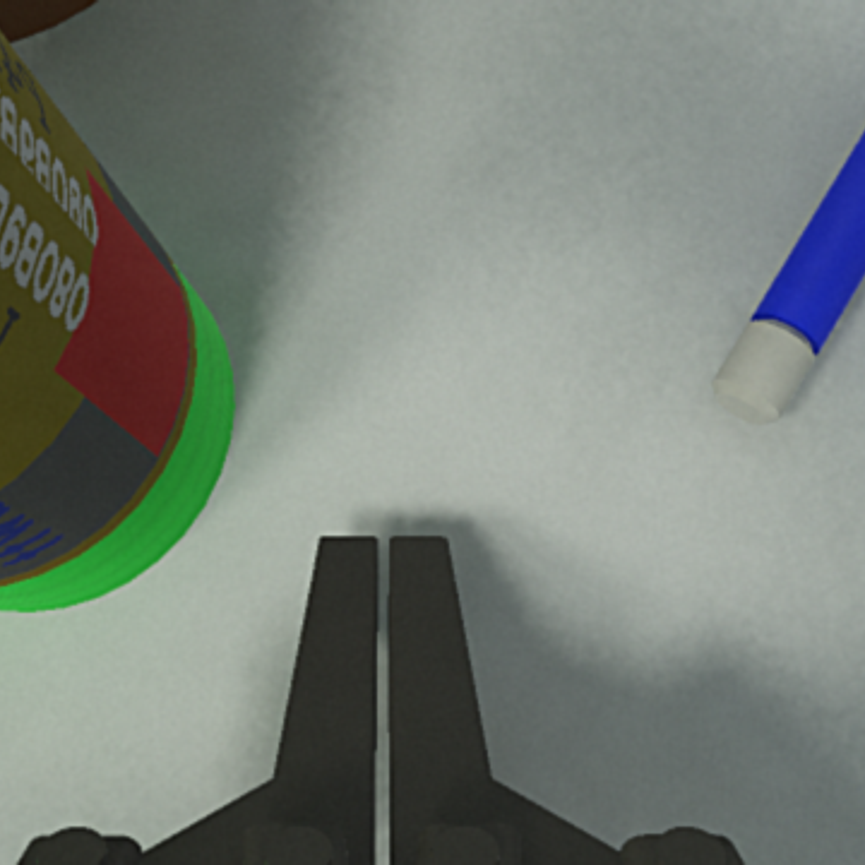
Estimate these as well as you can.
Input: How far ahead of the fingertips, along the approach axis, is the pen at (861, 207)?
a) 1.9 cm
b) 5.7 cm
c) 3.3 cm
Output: a)
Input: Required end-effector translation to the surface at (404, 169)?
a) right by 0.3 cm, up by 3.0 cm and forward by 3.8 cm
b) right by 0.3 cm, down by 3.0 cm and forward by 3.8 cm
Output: a)
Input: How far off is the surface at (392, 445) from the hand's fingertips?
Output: 1.7 cm.
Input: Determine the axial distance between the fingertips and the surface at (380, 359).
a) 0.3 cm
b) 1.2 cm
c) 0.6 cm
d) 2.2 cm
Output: d)
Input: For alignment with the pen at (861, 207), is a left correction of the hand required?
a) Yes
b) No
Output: b)
